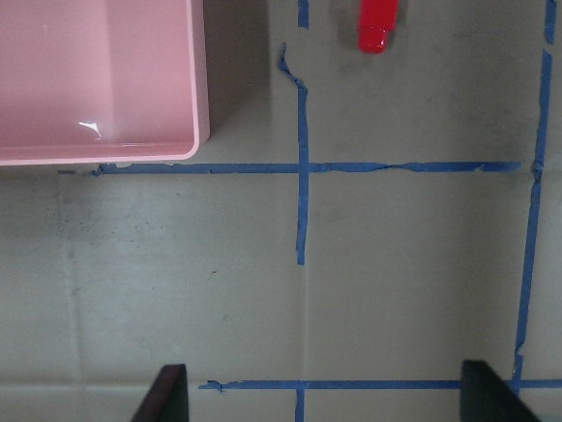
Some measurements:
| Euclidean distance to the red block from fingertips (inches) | 13.4 |
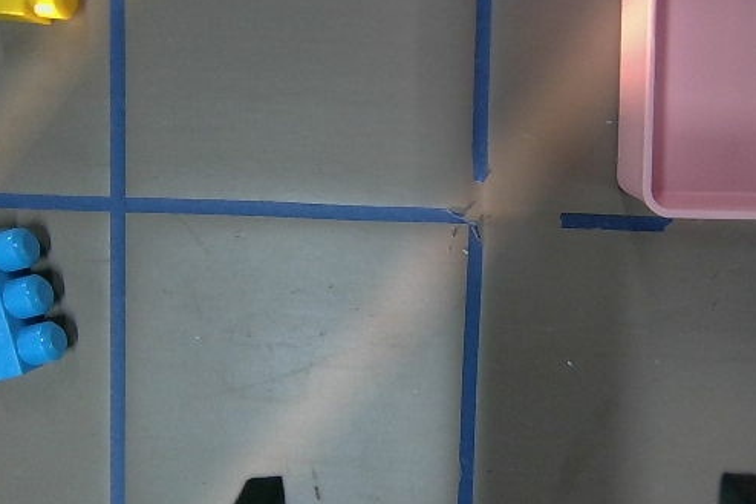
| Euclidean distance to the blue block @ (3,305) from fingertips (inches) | 16.4 |
